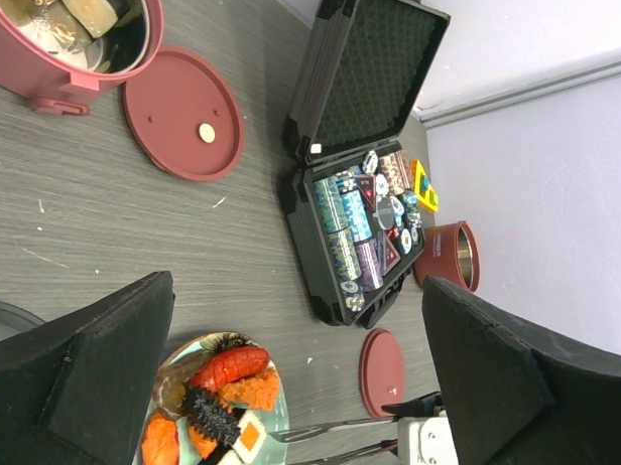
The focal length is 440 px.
<question>If I draw an arrow from the red lid seen at (176, 97) to the gripper, does it point right or left? Format: JSON</question>
<answer>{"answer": "right"}</answer>
<question>If you scatter-plot the objects' pixel coordinates on matplotlib's default y-up axes without inverting them, which of the red lid seen at (176, 97) or the sushi roll seen at (97, 2) is plotted lower? Format: JSON</question>
<answer>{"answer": "the sushi roll"}</answer>
<question>Which side of the gripper, left or right, faces toward the sushi roll seen at (97, 2) in the camera image? Format: JSON</question>
<answer>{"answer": "left"}</answer>
